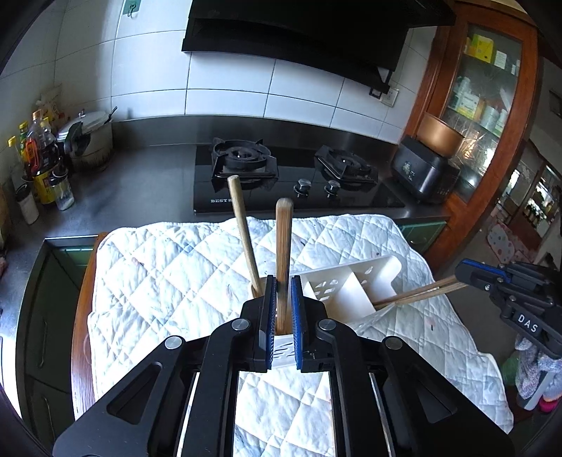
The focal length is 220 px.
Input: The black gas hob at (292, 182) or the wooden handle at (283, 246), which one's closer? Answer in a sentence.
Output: It looks like the wooden handle is nearer.
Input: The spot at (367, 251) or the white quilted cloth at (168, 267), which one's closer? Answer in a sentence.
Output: It looks like the white quilted cloth at (168, 267) is nearer.
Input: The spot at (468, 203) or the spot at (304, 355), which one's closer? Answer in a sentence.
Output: It looks like the spot at (304, 355) is nearer.
